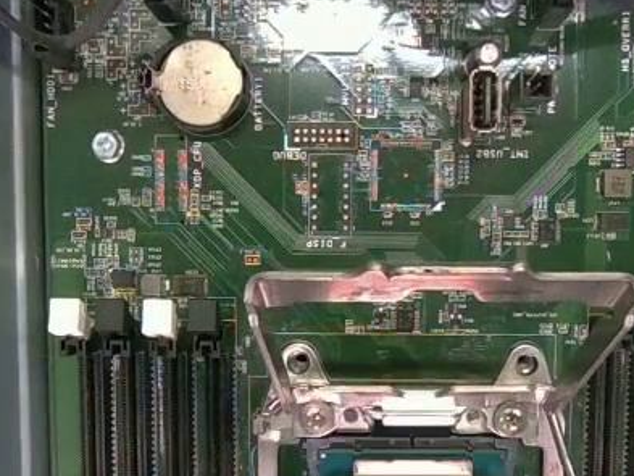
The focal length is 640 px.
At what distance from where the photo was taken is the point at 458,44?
158mm

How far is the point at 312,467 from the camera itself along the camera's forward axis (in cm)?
15.4

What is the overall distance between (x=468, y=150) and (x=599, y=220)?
3.7cm

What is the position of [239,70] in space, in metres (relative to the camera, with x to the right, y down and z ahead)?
(-0.018, -0.039, 0.156)

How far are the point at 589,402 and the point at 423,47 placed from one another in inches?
3.82

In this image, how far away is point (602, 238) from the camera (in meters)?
0.154

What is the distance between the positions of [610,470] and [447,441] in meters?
0.043

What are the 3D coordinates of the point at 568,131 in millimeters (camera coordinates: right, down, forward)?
(62, -26, 155)

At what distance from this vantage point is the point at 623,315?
0.499 ft

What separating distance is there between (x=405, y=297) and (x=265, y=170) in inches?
1.84

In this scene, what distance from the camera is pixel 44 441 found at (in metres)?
0.161

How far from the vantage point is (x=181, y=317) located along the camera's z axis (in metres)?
0.150

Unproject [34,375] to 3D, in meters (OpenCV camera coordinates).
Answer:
(-0.069, 0.034, 0.159)

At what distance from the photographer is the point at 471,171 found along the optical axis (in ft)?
0.514

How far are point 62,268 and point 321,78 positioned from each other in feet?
0.262

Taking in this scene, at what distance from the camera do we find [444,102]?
15.8cm

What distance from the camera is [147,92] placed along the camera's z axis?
0.155m
